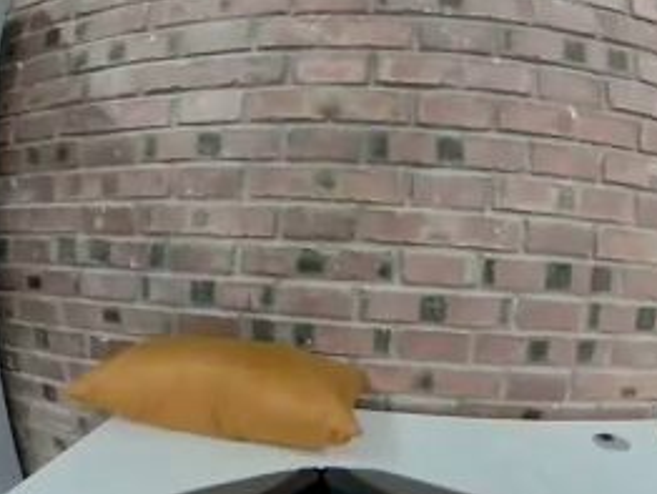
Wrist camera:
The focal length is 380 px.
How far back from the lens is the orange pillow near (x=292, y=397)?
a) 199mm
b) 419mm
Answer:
b
